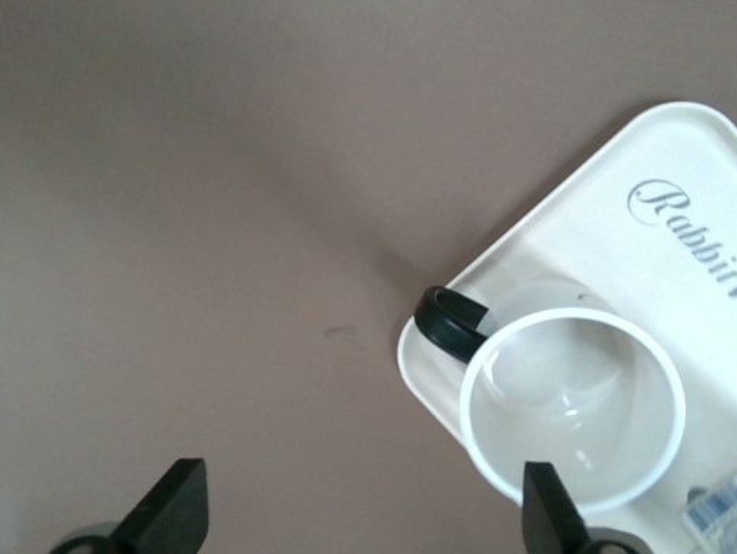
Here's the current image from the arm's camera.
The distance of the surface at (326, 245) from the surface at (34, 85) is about 0.200 metres.
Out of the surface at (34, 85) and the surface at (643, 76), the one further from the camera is the surface at (34, 85).
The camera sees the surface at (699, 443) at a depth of 0.312 metres.
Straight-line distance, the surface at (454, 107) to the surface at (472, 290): 0.101 metres.
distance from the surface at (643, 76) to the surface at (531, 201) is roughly 0.085 metres
